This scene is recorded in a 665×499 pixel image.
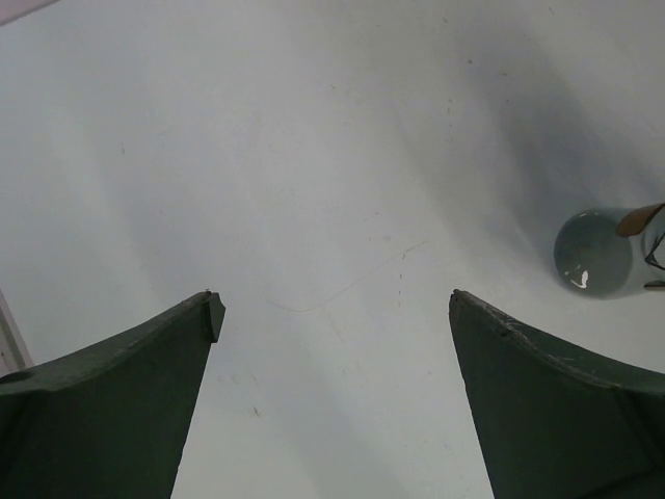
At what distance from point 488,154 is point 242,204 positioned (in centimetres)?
25.1

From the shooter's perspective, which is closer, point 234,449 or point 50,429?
point 50,429

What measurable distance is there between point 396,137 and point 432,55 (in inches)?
3.76

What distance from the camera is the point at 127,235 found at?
392mm

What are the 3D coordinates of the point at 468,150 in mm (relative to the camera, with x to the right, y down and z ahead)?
(133, -103, 407)

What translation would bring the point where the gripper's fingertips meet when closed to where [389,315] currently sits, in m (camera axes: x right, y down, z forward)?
(0.053, 0.043, 0.244)

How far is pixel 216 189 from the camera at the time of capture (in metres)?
0.398

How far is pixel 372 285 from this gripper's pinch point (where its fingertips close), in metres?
0.249

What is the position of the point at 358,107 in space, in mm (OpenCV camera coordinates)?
(23, -146, 408)

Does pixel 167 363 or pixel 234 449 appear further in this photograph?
pixel 234 449

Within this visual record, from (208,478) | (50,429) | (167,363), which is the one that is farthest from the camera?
(208,478)

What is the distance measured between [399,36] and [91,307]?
406 mm

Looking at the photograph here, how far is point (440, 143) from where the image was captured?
1.336 feet

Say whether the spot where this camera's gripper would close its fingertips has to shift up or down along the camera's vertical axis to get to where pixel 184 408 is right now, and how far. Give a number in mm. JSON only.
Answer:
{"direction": "down", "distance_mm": 29}

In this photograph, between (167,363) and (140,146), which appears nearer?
(167,363)

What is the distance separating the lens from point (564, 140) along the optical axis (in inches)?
16.17

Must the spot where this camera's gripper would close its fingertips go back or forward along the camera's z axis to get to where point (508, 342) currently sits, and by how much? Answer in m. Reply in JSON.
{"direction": "back", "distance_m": 0.050}

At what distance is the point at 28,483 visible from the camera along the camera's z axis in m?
0.064

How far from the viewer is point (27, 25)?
1.326 ft

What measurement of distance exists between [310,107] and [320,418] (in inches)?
11.96

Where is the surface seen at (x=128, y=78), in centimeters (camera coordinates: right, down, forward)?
(-20.8, -17.5, 40.3)

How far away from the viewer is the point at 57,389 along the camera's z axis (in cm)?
6.8

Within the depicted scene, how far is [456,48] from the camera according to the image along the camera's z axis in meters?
0.415

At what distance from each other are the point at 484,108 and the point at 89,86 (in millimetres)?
398

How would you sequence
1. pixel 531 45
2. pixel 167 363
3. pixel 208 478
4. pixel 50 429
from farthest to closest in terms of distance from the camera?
pixel 531 45 > pixel 208 478 > pixel 167 363 > pixel 50 429

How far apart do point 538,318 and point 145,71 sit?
0.462 meters

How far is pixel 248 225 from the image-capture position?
396 mm
